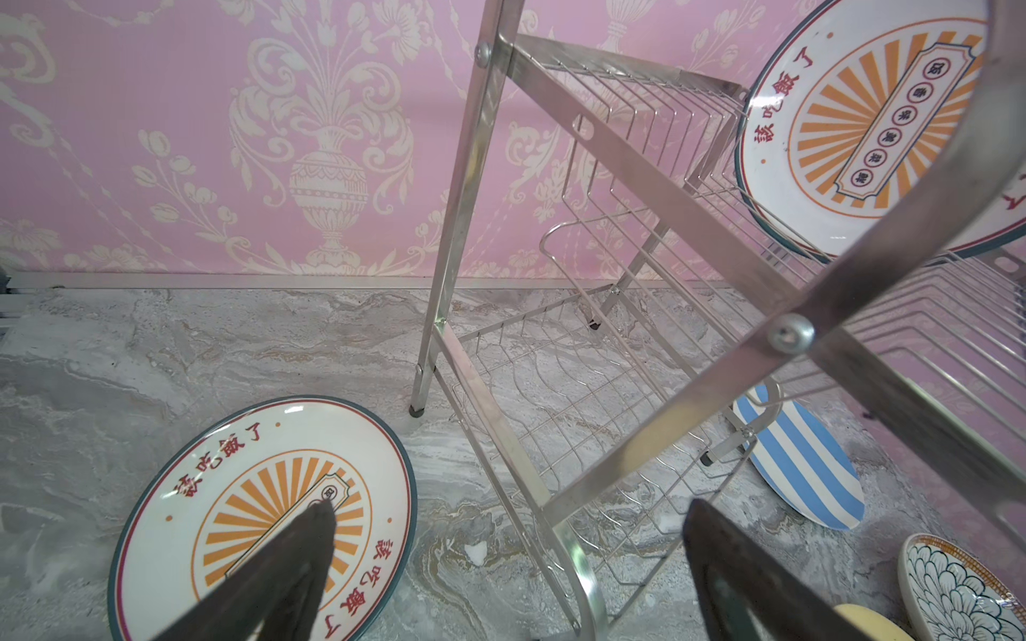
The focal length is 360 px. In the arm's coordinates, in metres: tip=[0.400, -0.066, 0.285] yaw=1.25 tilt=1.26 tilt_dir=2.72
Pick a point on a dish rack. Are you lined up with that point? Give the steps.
Dish rack: at (593, 390)
Going straight down, the gripper lands at: (400, 633)
Error right in the picture: about 0.208 m
Error up in the picture: about 0.246 m
Picture right, in the arm's axes = (cos(yaw), sin(yaw)) = (cos(1.25), sin(1.25)) = (0.315, 0.949)
Picture up, in the arm's axes = (-sin(yaw), cos(yaw)) = (-0.949, 0.315)
Move = error right * picture right + error up * picture up = 0.208 * (0.315, 0.949) + 0.246 * (-0.949, 0.315) = (-0.168, 0.275) m
New position = tip + move = (0.400, -0.066) + (-0.168, 0.275) = (0.232, 0.209) m
Length of the move = sqrt((-0.168)^2 + 0.275^2) = 0.322 m
Lined up (within 0.02 m)? 0.322 >= 0.02, so no
